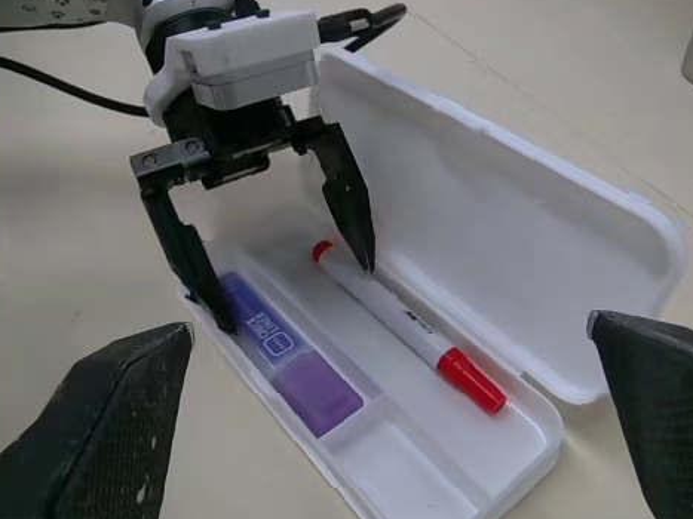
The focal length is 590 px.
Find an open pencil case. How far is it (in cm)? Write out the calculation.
Location: (569, 252)
Edge pixels: (316, 466), (521, 138)
Span in the image = √((521 - 316)² + (466 - 138)²) = 387 px
Physical span ≈ 15.5 cm
Distance = focal length · physical span / span in the image = 590 · 15.5 / 387 = 23.6 cm
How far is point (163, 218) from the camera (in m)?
0.255
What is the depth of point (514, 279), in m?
0.255
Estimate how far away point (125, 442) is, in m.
0.073
